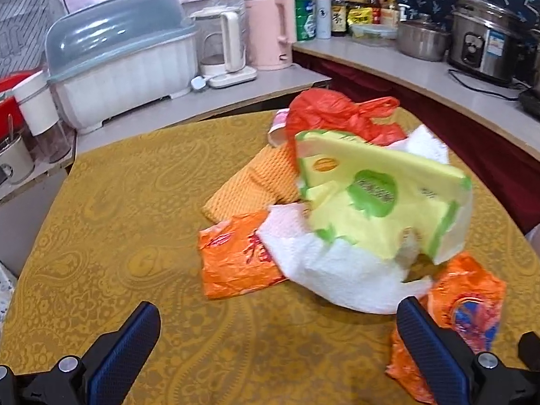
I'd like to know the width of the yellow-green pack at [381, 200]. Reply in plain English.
The yellow-green pack at [381, 200] is approximately 0.082 meters in width.
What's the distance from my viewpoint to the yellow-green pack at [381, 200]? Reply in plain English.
Along the camera's viewing axis, the yellow-green pack at [381, 200] is 0.239 meters out.
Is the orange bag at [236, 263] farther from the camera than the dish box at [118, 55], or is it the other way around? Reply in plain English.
For the orange bag at [236, 263] versus the dish box at [118, 55], the deeper object is the dish box.
